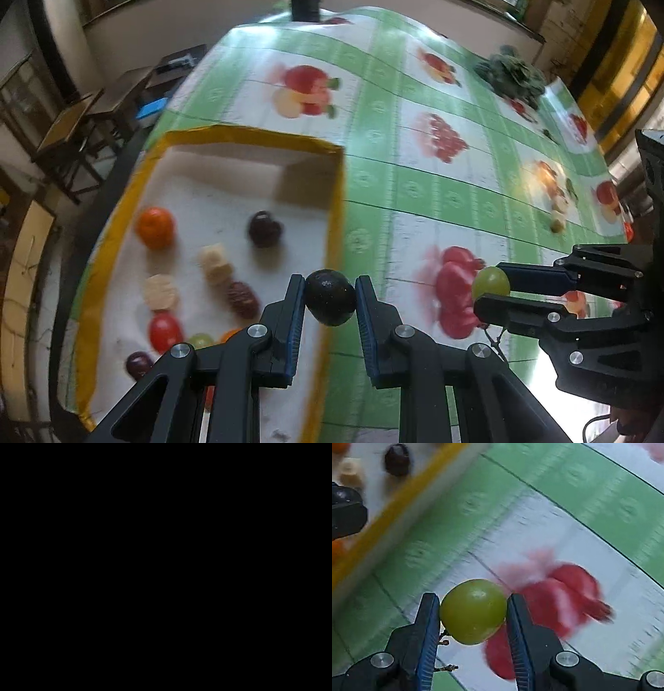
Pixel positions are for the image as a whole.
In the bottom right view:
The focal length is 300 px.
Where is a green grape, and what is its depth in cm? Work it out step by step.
Pixel: (473, 610)
Endpoints: (459, 583), (490, 636)
Size in the image = sqrt((490 - 459)^2 + (636 - 583)^2) = 61 px
Actual size ≈ 2.5 cm
Distance = focal length * actual size / size in the image = 300 * 2.5 / 61 = 12.3 cm
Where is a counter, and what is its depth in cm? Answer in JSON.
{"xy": [635, 484], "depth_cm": 19.8}
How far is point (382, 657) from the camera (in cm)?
7.8
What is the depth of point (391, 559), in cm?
23.7
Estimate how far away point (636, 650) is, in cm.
15.4
